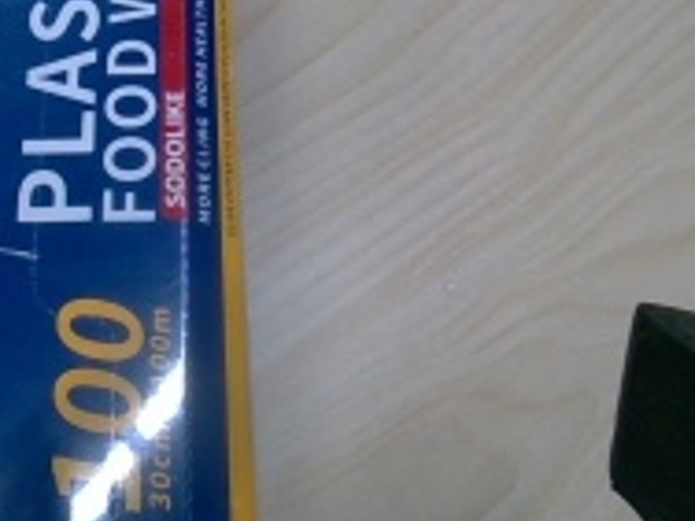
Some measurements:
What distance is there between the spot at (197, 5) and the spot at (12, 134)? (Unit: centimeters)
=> 4.7
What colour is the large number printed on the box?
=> Yellow-gold
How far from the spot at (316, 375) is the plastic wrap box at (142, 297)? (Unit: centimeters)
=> 7.2
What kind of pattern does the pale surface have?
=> Wood grain
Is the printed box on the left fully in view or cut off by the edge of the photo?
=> Cut off by the edge
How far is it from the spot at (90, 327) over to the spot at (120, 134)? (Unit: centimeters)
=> 3.9
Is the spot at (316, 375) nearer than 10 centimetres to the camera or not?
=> no
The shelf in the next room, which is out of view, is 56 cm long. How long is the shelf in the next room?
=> 56 cm
